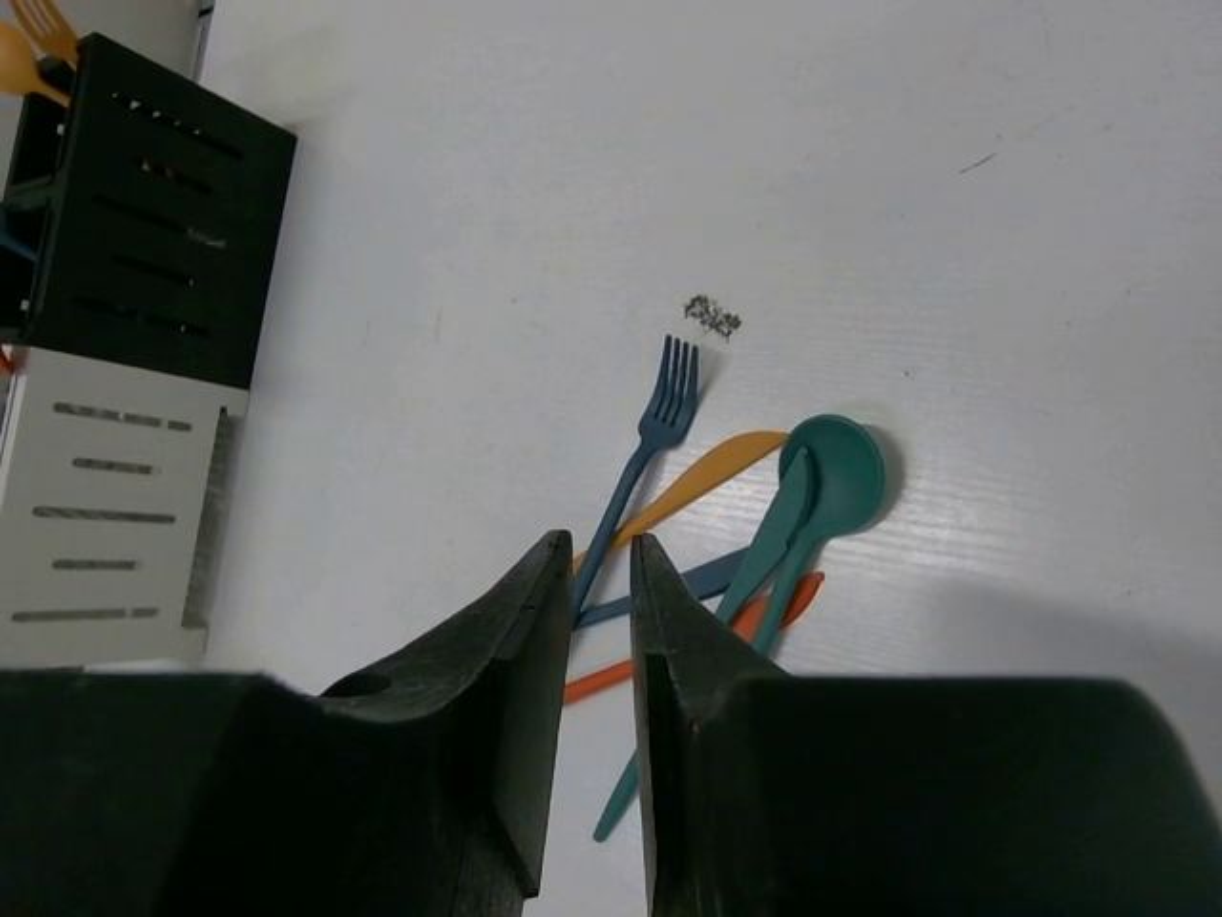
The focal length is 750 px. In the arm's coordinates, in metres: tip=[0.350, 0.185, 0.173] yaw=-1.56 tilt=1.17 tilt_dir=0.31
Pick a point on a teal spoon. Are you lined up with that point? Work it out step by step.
Teal spoon: at (791, 505)
Going straight down, the gripper lands at: (860, 576)
Offset right in the picture ≈ -0.021 m
Offset up in the picture ≈ 0.026 m
Picture right, in the arm's axes = (cos(yaw), sin(yaw)) = (cos(-1.56), sin(-1.56)) = (0.011, -1.000)
Picture up, in the arm's axes = (-sin(yaw), cos(yaw)) = (1.000, 0.011)
Move = offset right × picture right + offset up × picture up = -0.021 × (0.011, -1.000) + 0.026 × (1.000, 0.011) = (0.026, 0.021) m
Target = tip + move = (0.350, 0.185) + (0.026, 0.021) = (0.376, 0.206) m
Distance to move = √(0.026² + 0.021²) = 0.033 m
Lined up (within 0.02 m)? 0.033 ≥ 0.02, so no
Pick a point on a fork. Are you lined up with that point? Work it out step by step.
Fork: at (669, 415)
Going straight down, the gripper lands at: (860, 576)
Offset right in the picture ≈ -0.077 m
Offset up in the picture ≈ 0.071 m
Picture right, in the arm's axes = (cos(yaw), sin(yaw)) = (cos(-1.56), sin(-1.56)) = (0.011, -1.000)
Picture up, in the arm's axes = (-sin(yaw), cos(yaw)) = (1.000, 0.011)
Move = offset right × picture right + offset up × picture up = -0.077 × (0.011, -1.000) + 0.071 × (1.000, 0.011) = (0.070, 0.078) m
Target = tip + move = (0.350, 0.185) + (0.070, 0.078) = (0.420, 0.263) m
Distance to move = √(0.070² + 0.078²) = 0.105 m
Lined up (within 0.02 m)? 0.105 ≥ 0.02, so no
